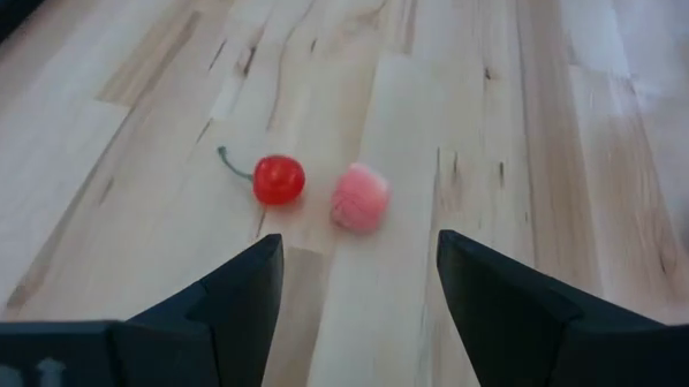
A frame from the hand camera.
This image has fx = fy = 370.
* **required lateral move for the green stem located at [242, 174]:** left
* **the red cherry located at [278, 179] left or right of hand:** left
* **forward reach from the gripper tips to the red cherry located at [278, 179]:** 71 millimetres
